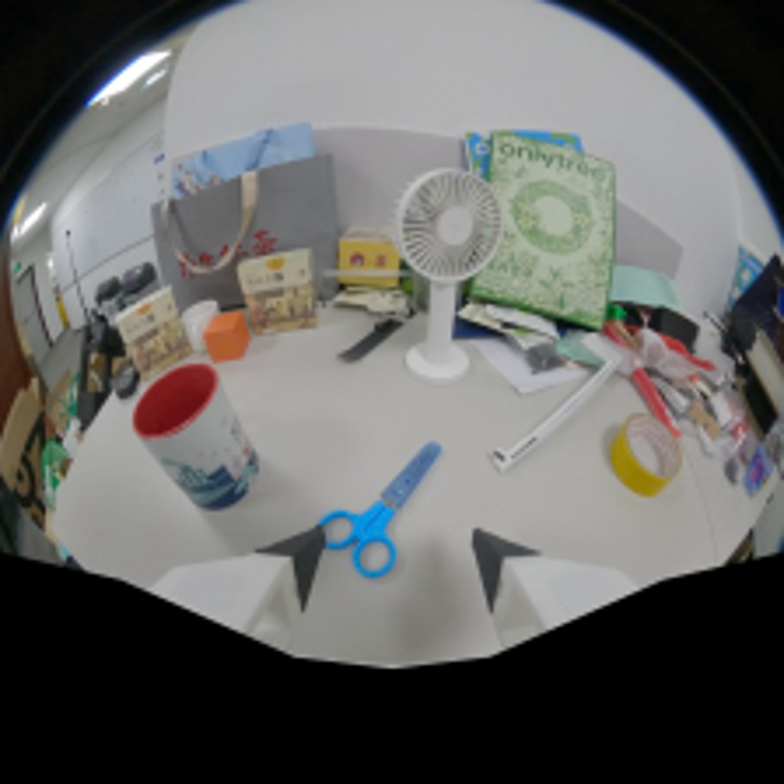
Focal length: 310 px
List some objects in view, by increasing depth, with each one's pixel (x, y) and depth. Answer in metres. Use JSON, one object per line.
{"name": "blue scissors", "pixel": [369, 526], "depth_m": 0.202}
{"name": "white and red mug", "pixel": [183, 418], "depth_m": 0.224}
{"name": "white desk fan", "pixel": [449, 225], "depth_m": 0.232}
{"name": "red pen", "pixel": [642, 379], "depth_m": 0.297}
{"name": "beige snack box", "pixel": [152, 330], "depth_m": 0.320}
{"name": "gray paper bag", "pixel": [201, 243], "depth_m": 0.340}
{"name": "green paper package", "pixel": [558, 250], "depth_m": 0.342}
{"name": "orange cube", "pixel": [229, 337], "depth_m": 0.348}
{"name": "beige snack box", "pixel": [278, 292], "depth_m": 0.369}
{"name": "yellow box", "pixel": [358, 250], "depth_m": 0.417}

